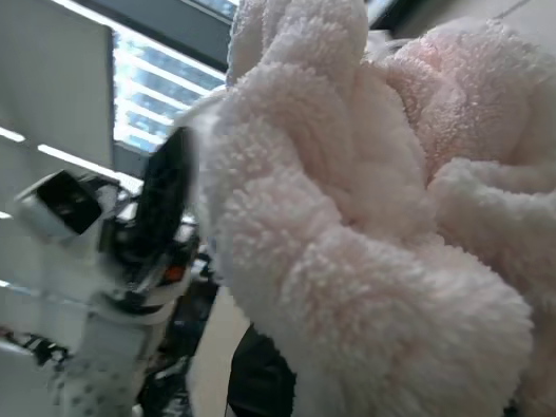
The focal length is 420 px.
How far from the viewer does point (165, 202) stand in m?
0.252

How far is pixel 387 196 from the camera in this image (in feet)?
0.203

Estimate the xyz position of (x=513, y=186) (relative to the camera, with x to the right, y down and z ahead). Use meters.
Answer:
(0.042, -0.004, 0.073)

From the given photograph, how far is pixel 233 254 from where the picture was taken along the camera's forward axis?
58 mm

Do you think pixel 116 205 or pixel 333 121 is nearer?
pixel 333 121

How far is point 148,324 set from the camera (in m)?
0.309

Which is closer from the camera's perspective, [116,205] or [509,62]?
[509,62]

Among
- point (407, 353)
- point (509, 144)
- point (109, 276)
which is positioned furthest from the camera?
point (109, 276)

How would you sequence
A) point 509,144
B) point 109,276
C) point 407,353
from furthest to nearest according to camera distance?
1. point 109,276
2. point 509,144
3. point 407,353

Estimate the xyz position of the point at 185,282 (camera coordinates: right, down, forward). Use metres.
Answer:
(-0.067, 0.054, 0.305)

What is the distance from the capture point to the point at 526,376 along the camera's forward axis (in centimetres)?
6.9

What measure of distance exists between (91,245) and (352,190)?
0.256 meters

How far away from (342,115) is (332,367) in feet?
0.119

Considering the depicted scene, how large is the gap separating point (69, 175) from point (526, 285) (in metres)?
0.288

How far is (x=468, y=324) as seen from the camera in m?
0.051

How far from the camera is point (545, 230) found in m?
0.064

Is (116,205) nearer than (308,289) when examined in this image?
No

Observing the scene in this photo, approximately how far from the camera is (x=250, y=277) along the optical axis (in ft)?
0.189

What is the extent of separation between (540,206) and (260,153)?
0.045 m

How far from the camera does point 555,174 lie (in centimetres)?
7.4

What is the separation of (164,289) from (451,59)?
0.252 meters

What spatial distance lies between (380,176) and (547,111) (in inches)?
1.46

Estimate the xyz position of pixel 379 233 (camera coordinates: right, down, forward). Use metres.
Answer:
(0.015, 0.004, 0.061)
